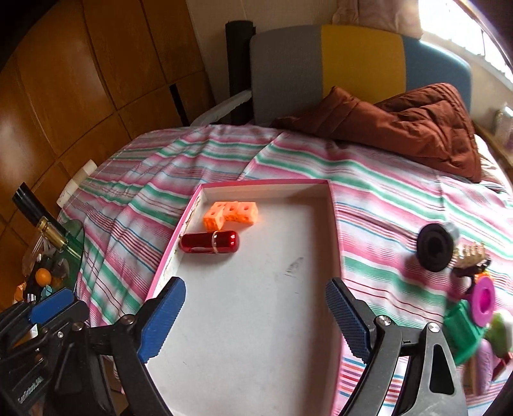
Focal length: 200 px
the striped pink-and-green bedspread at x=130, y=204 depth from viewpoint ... 338 millimeters
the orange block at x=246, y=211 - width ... 25 millimeters
